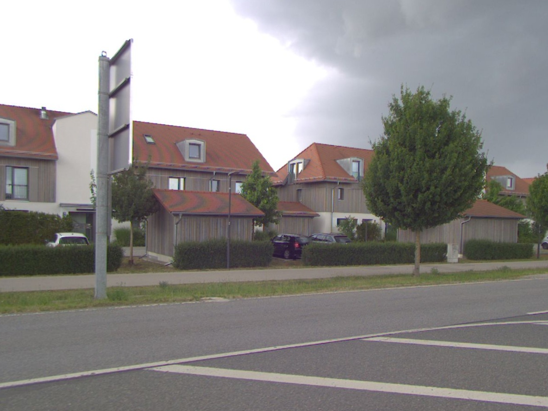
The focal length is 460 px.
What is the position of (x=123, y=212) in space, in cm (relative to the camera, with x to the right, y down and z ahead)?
(-705, 32, 2106)

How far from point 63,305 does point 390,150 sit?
1377 centimetres

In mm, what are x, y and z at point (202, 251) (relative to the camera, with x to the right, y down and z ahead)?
(-3223, 2000, 20222)

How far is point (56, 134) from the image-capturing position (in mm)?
31586

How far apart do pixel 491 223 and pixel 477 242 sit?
354 cm

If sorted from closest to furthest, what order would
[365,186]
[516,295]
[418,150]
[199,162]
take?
[516,295] < [418,150] < [365,186] < [199,162]

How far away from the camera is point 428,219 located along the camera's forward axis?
19.2m

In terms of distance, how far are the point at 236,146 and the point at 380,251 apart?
64.8 ft

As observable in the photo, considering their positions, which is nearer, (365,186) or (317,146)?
(365,186)

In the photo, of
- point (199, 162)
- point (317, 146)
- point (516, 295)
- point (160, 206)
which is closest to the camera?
point (516, 295)

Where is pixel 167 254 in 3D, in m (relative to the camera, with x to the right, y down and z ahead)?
(-5.29, 2.34, 22.34)

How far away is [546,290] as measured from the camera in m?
11.5

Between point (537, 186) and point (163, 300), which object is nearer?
point (163, 300)

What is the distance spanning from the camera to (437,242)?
93.8 ft

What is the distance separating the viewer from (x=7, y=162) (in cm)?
2984

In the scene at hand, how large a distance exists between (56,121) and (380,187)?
23946 mm

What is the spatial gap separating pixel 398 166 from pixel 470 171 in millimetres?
2751

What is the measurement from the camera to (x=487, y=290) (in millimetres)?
11259

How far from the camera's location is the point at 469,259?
92.1 feet

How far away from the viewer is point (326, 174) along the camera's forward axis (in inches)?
1713

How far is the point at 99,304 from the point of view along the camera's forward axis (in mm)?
8084

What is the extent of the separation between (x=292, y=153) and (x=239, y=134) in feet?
27.8

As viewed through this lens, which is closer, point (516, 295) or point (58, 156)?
point (516, 295)
